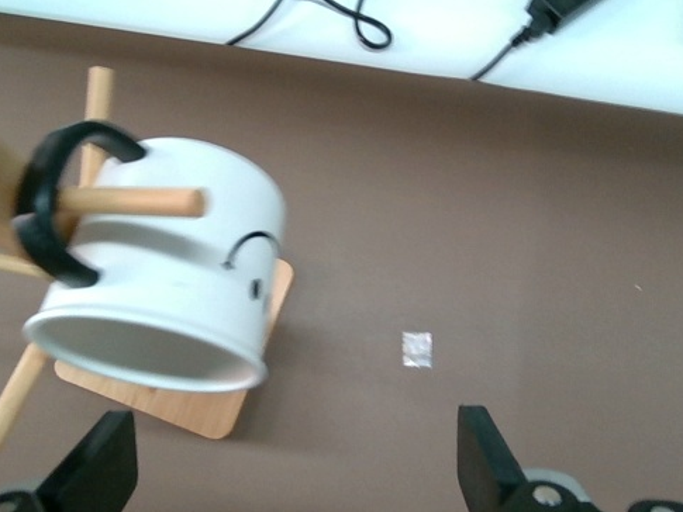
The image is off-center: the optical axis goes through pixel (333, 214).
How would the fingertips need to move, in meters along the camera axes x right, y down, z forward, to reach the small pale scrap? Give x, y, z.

(0.082, 0.059, 0.315)

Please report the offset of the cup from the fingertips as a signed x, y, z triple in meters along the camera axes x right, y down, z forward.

(-0.053, -0.044, 0.036)

